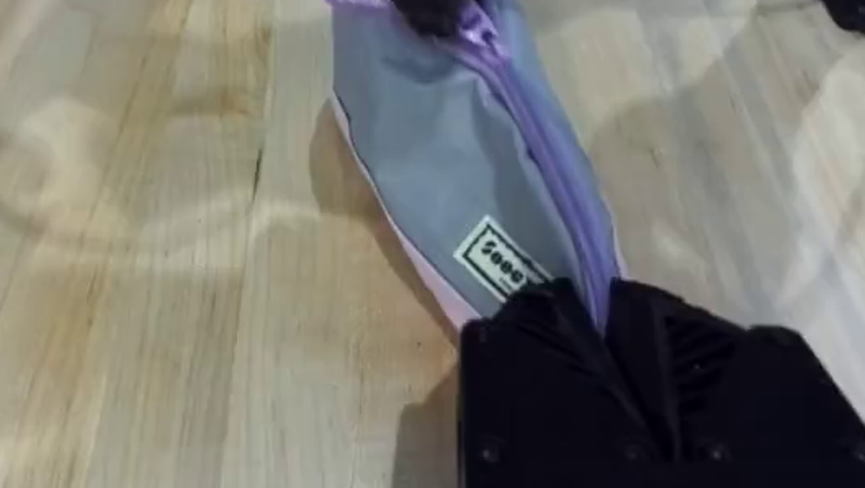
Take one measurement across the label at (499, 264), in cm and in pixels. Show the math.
Physical size: about 1.7 cm
Endpoints: (481, 283), (517, 247)
Size in the image = sqrt((517 - 481)^2 + (283 - 247)^2) = 51 px
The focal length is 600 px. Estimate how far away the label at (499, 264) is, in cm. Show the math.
Distance from the camera = focal length * physical size / size in the image = 600 * 1.7 / 51 = 20.0 cm
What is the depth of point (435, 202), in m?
0.21
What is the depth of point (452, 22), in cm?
19.9
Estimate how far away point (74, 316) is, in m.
0.24
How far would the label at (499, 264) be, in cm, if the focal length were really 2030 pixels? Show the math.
Distance from the camera = focal length * physical size / size in the image = 2030 * 1.7 / 51 = 67.7 cm
